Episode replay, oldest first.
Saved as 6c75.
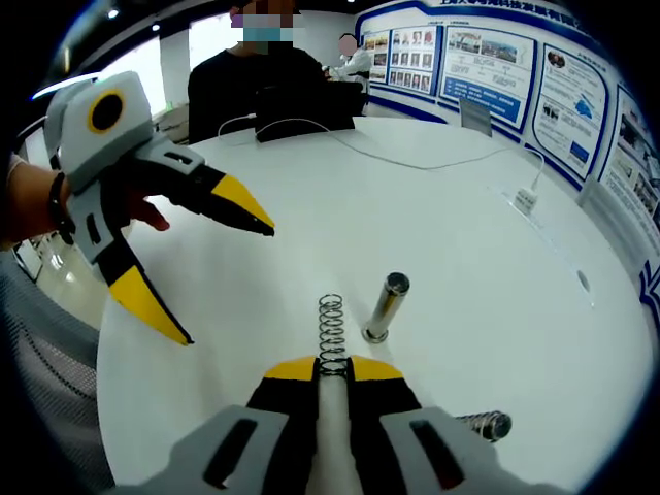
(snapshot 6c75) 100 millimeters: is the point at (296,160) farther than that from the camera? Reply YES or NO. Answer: YES
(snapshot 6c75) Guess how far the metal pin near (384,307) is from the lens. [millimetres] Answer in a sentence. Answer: The camera is separated from the metal pin near (384,307) by 103 millimeters.
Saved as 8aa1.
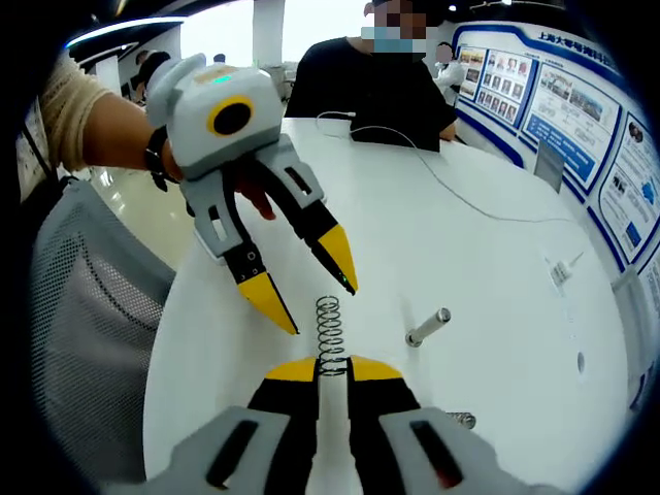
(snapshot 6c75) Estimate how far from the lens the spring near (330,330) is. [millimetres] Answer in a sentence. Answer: The spring near (330,330) appears at a camera distance of 136 millimeters.
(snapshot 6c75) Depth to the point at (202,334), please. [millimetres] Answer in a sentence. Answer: The image puts the point at (202,334) at a depth of 126 millimeters.
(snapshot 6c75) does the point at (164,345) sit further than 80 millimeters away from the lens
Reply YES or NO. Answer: YES
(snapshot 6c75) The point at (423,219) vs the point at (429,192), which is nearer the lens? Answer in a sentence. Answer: Of the point at (423,219) and the point at (429,192), the one in front from the camera's view is the point at (423,219).
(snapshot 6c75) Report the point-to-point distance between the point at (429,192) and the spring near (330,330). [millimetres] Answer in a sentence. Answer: The vector from the point at (429,192) to the spring near (330,330) has a length of 224 millimeters.
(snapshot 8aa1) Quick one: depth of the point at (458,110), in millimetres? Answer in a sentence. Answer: As far as I can tell, the point at (458,110) is 2795 millimeters from the camera.
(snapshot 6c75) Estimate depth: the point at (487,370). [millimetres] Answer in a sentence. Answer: The z-distance from the camera to the point at (487,370) is 110 millimeters.
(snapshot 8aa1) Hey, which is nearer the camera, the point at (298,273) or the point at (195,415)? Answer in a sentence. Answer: Between the point at (298,273) and the point at (195,415), the one closer to the camera is the point at (195,415).
